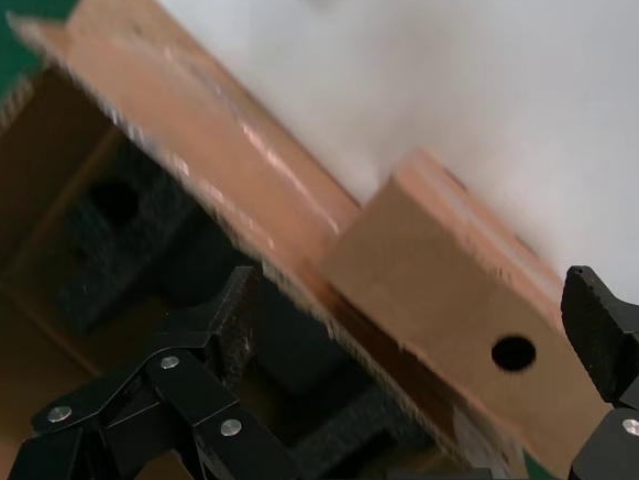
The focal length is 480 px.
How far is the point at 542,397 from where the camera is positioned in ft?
0.601

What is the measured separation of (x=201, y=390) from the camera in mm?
100

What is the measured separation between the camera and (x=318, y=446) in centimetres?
45.2

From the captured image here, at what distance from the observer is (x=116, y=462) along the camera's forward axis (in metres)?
0.102

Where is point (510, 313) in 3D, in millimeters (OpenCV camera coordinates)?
(74, 28, 177)

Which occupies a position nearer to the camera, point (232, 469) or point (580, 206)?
point (232, 469)

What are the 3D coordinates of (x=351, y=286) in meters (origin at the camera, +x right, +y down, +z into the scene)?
(0.013, 0.019, 0.190)

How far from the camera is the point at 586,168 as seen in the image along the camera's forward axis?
0.357 m

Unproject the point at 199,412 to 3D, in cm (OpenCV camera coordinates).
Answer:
(-2.2, 3.3, 9.3)

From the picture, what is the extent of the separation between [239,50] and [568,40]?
0.241 m

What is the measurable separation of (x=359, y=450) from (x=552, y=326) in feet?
1.085

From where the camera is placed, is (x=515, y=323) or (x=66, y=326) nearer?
(x=515, y=323)

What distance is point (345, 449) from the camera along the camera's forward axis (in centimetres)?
44.9

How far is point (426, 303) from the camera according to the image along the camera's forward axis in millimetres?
184

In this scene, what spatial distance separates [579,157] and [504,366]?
0.241m

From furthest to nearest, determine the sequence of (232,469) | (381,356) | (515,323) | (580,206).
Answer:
1. (580,206)
2. (381,356)
3. (515,323)
4. (232,469)

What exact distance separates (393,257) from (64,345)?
1.269 feet

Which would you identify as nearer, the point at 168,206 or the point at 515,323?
the point at 515,323

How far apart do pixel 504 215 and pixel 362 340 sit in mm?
191

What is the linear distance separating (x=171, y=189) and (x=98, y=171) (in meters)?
0.073

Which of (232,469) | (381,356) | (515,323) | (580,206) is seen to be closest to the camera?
(232,469)

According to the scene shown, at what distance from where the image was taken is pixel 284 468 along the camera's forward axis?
3.06 inches

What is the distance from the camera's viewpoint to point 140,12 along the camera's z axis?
0.364 metres
